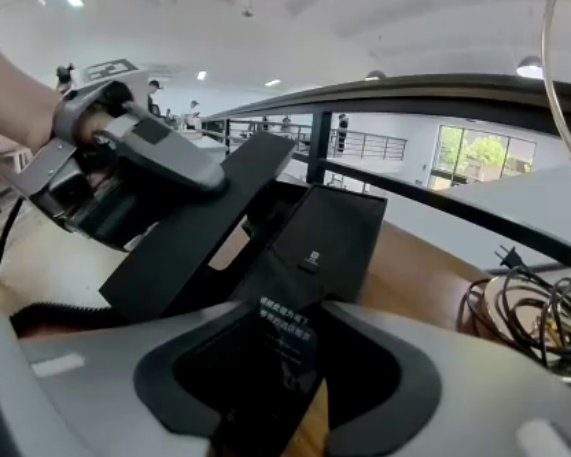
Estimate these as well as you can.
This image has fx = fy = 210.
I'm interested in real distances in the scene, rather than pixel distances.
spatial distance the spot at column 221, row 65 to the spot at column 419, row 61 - 4.80 metres.
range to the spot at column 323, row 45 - 3.76 metres.
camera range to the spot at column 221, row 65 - 3.61 metres.
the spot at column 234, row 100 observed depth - 4.52 metres.
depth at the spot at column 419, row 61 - 3.63 metres.
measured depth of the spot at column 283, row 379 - 0.10 metres.
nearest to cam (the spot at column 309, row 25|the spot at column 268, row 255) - The spot at column 268, row 255.
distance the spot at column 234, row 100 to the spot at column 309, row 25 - 2.55 metres.
